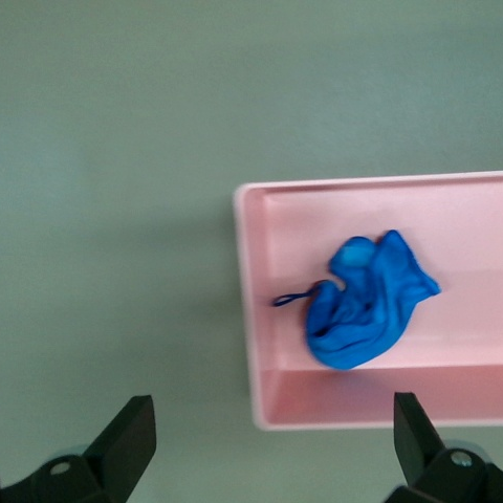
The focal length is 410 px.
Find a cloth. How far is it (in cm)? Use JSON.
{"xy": [355, 322], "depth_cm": 44.4}
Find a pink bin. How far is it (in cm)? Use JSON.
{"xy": [500, 350], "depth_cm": 47.2}
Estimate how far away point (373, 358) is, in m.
0.47
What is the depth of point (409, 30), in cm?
40.4
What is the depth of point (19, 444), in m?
0.54
